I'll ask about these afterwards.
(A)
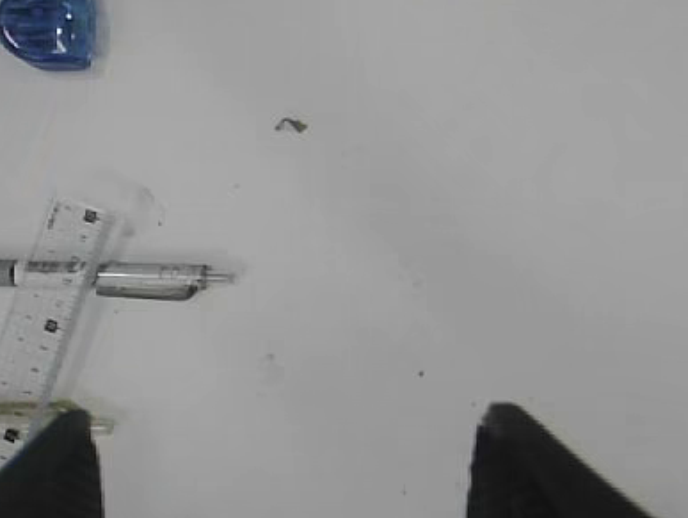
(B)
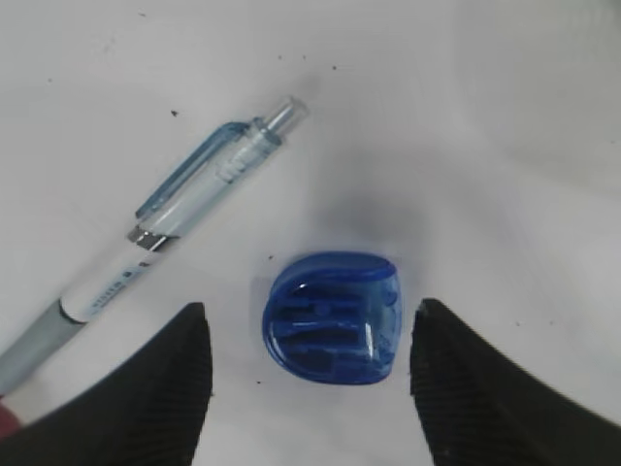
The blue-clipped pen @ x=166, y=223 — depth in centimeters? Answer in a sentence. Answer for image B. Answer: Its depth is about 14.2 cm.
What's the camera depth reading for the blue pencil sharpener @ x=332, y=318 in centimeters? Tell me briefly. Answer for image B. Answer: Maybe 13.8 cm.
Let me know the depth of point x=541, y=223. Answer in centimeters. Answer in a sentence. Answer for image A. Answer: It's about 37.5 cm away.
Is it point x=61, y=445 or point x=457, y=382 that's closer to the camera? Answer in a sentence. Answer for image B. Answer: Point x=61, y=445 is closest.
